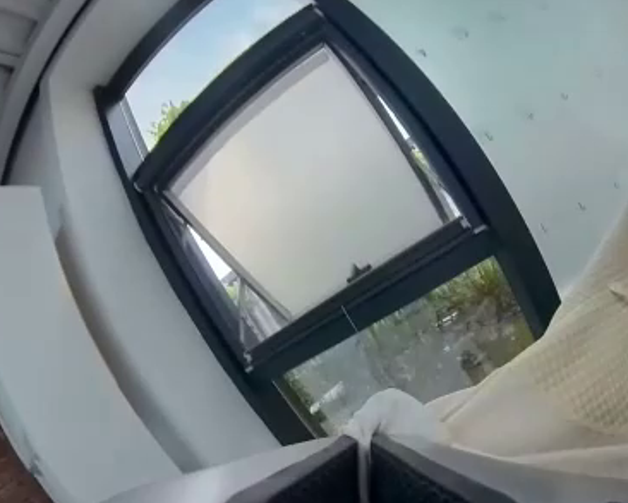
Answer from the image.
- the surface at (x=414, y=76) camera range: 0.58 meters
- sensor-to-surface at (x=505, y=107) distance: 0.59 meters
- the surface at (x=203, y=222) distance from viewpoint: 1.04 meters
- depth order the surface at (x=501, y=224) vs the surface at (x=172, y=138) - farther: the surface at (x=172, y=138)
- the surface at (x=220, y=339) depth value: 0.82 meters
